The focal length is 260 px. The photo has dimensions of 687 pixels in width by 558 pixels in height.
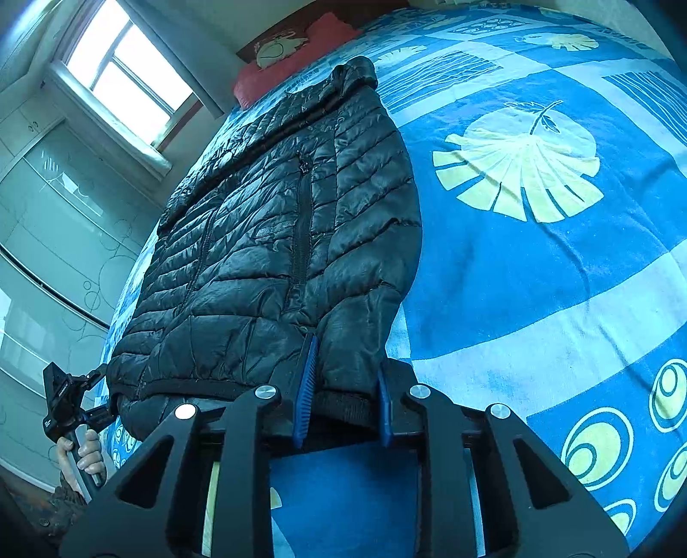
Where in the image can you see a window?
[125, 69]

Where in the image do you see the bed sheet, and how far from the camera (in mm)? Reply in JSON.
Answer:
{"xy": [536, 257], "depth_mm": 106}

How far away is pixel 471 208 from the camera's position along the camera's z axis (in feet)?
0.464

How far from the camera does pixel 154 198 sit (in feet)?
6.890

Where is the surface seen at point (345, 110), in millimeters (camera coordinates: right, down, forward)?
(1, -215, 294)

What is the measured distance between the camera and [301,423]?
0.068 m

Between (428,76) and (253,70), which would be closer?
(428,76)

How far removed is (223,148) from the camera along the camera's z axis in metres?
0.456

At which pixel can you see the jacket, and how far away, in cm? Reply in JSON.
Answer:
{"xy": [275, 240], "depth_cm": 19.9}

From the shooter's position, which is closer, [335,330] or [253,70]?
[335,330]

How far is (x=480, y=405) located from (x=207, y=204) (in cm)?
43.7

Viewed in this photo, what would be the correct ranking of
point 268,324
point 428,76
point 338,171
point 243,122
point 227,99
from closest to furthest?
1. point 268,324
2. point 338,171
3. point 428,76
4. point 243,122
5. point 227,99

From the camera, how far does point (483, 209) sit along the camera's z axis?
0.137 m

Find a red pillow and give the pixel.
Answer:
(330, 32)

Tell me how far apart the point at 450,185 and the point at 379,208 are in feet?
0.176

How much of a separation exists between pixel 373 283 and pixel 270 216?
14.5cm

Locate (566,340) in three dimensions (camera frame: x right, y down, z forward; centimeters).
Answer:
(9.4, 2.7, 8.0)

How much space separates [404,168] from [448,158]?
0.041 meters

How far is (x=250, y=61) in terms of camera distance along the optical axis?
1.272m

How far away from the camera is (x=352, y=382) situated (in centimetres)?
9.6

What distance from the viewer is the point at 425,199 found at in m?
0.164
